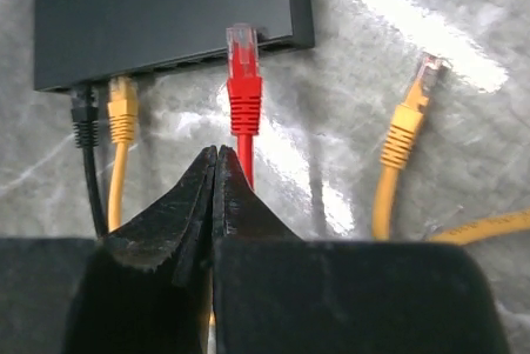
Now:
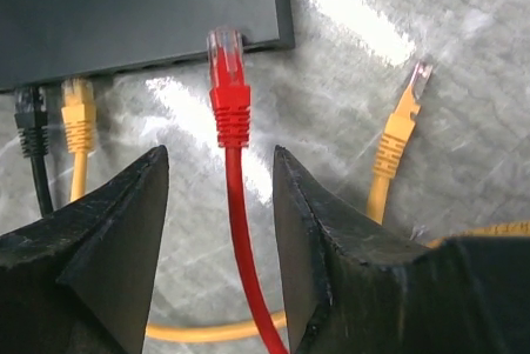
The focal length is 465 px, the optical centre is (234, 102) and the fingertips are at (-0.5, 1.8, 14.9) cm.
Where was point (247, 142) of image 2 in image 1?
[257, 130]
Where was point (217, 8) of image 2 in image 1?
[239, 9]
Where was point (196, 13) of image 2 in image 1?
[221, 14]
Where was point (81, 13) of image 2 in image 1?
[126, 18]
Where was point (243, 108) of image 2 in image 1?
[254, 98]
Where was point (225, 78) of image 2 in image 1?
[238, 70]
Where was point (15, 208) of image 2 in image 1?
[70, 196]
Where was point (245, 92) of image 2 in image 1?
[256, 83]
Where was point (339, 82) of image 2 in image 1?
[355, 78]
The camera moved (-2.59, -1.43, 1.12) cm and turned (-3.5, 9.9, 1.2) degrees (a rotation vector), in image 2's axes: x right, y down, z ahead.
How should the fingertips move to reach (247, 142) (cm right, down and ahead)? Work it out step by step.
In image 1: (257, 130)
Lens distortion: small
Without the rotation = (257, 130) rotated by (3.5, -9.9, -1.2) degrees = (177, 102)
Parallax in x = 177 - 247 = -70 px
Pixels from centre = 177 - 234 = -57 px
Depth = (focal length · move right - pixels from centre · move ahead) / parallax = (465 · (-2.59) - (-57) · 1.12) / (-70) = (-1204.35 - (-63.84)) / (-70) = -1140.51 / (-70) = 16.3 cm
Right of the camera = (x - centre x) · depth / focal length = (247 - 234) · 16.3 / 465 = 0.5 cm
Down from the camera = (y - centre y) · depth / focal length = (142 - 102) · 16.3 / 465 = 1.4 cm
Offset = (right, down, depth) - fingertips = (0.5, 1.4, 16.3) - (-0.5, 1.8, 14.9) = (1.0, -0.4, 1.4) cm
Would closing now pinch that exact spot? maybe
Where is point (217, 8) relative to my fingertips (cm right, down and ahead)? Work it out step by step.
In image 1: (239, 9)
Lens distortion: small
Without the rotation = (239, 9) rotated by (3.5, -9.9, -1.2) degrees = (155, -22)
Parallax in x = 155 - 217 = -62 px
Pixels from centre = 155 - 234 = -79 px
Depth = (focal length · move right - pixels from centre · move ahead) / parallax = (465 · (-2.59) - (-79) · 1.12) / (-62) = (-1204.35 - (-88.48)) / (-62) = -1115.87 / (-62) = 18.0 cm
Right of the camera = (x - centre x) · depth / focal length = (217 - 234) · 18.0 / 465 = -0.7 cm
Down from the camera = (y - centre y) · depth / focal length = (8 - 102) · 18.0 / 465 = -3.6 cm
Offset = (right, down, depth) - fingertips = (-0.7, -3.6, 18.0) - (-0.5, 1.8, 14.9) = (-0.2, -5.4, 3.1) cm
Would closing now pinch that exact spot? no
